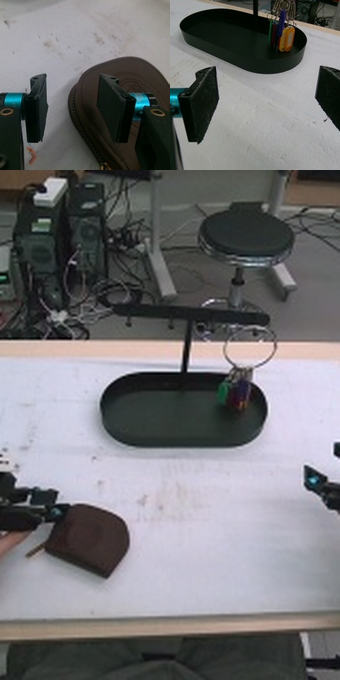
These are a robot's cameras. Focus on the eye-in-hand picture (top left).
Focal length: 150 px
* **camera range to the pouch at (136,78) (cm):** 15.0
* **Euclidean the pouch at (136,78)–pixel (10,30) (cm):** 13.5
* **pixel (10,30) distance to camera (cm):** 15.4
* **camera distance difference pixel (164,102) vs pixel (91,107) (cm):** 4.2
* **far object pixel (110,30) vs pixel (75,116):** pixel (110,30)
